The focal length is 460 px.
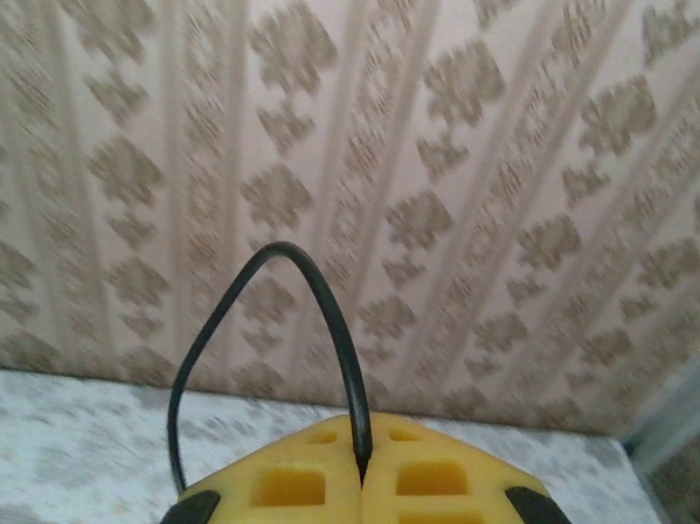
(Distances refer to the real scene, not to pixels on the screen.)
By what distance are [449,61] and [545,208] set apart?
0.576 ft

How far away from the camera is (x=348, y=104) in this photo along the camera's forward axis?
15.18 inches

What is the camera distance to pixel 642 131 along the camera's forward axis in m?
0.397

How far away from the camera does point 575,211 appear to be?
44.7 centimetres

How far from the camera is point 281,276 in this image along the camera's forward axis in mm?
496

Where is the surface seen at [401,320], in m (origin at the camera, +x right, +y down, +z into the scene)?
(0.060, 0.068, 0.535)

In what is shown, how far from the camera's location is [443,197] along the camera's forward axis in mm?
439

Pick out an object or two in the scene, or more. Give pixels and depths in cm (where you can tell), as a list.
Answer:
- black cable (318, 283)
- patterned wall (445, 160): 41.5 cm

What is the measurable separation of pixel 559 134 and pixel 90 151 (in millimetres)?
419

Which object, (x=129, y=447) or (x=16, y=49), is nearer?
(x=16, y=49)

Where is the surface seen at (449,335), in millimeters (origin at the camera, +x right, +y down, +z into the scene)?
(120, 89, 551)

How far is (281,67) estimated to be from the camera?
368 mm

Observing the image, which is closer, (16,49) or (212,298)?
(16,49)

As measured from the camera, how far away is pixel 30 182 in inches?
16.91

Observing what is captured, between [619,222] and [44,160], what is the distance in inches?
21.82

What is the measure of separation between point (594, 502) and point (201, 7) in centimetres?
69.0

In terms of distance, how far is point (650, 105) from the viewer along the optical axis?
38.3 cm

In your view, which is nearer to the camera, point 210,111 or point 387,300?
point 210,111
